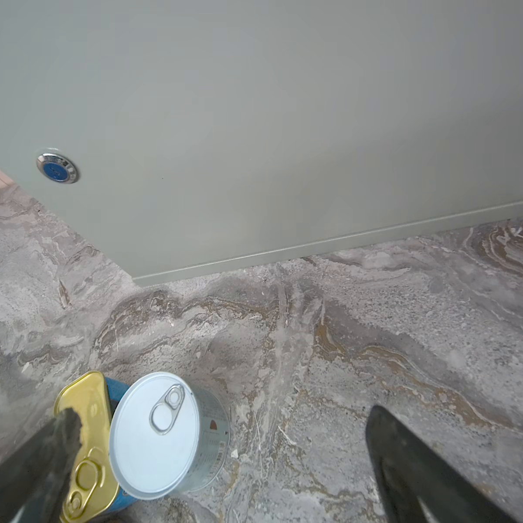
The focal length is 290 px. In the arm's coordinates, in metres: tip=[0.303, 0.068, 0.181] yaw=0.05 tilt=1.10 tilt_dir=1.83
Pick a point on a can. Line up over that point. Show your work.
Can: at (169, 431)
Where the gripper would land: (299, 446)
Gap right in the image ≈ -0.080 m
Gap up in the image ≈ 0.008 m
Image right, in the arm's axes = (cos(yaw), sin(yaw)) = (cos(0.05), sin(0.05)) = (0.999, 0.050)
Image up, in the arm's axes = (-sin(yaw), cos(yaw)) = (-0.050, 0.999)
Move = gap right × image right + gap up × image up = -0.080 × (0.999, 0.050) + 0.008 × (-0.050, 0.999) = (-0.080, 0.004) m
New position = tip + move = (0.303, 0.068) + (-0.080, 0.004) = (0.223, 0.072) m
Length of the move = √((-0.080)² + 0.004²) = 0.080 m
Lined up already (within 0.02 m)? 0.080 ≥ 0.02, so no
